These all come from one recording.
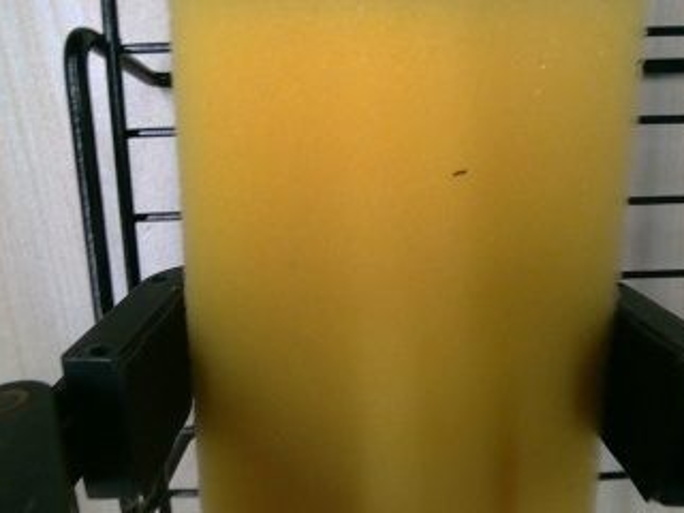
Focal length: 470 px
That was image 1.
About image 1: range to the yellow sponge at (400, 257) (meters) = 0.061
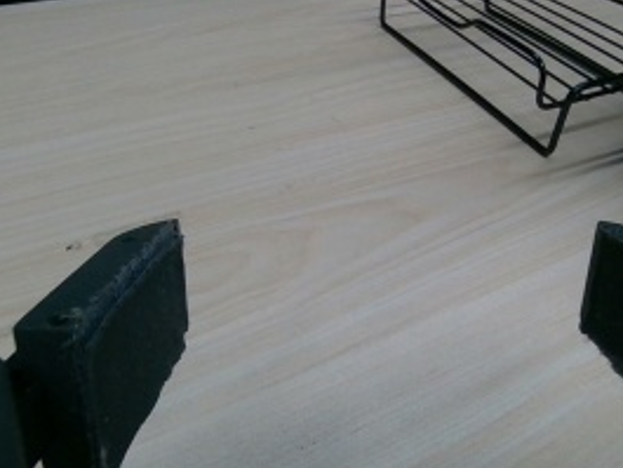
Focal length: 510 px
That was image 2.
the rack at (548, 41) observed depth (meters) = 0.386
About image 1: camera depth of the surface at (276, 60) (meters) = 0.058
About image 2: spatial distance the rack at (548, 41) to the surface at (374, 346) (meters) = 0.318
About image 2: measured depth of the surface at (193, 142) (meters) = 0.291
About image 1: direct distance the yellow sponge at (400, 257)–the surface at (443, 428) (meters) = 0.026
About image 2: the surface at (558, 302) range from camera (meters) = 0.210
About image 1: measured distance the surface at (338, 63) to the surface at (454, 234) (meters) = 0.026
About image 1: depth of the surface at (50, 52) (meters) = 0.127
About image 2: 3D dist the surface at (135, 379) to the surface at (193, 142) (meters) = 0.227
